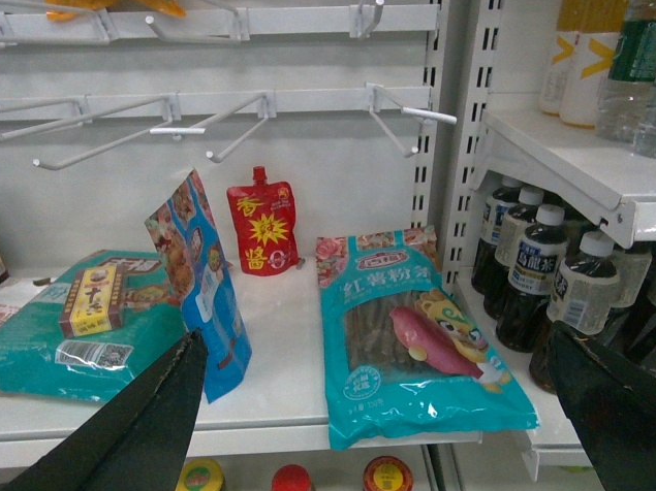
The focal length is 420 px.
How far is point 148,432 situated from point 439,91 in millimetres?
641

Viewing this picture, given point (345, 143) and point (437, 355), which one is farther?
point (345, 143)

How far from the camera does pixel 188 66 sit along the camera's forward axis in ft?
1.900

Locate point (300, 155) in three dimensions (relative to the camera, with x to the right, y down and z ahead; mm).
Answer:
(-44, -141, 653)

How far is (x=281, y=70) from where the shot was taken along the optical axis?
58.8 cm

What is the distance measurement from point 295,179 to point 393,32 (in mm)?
256

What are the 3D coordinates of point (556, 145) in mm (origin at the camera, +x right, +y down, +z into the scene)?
(245, -107, 441)

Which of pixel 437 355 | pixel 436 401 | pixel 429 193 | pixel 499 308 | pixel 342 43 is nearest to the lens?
pixel 436 401

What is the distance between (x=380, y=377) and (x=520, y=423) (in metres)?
0.141

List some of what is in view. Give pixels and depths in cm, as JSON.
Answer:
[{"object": "snack bag", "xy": [410, 339], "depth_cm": 46.6}]

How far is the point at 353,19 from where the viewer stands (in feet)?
1.758

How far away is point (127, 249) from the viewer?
72.4 centimetres

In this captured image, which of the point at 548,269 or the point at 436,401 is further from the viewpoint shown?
the point at 548,269

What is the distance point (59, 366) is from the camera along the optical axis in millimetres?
439

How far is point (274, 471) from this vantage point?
27.81 inches

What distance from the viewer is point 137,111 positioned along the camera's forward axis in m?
0.589

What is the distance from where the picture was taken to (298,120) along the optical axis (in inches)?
24.64

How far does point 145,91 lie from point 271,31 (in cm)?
19.8
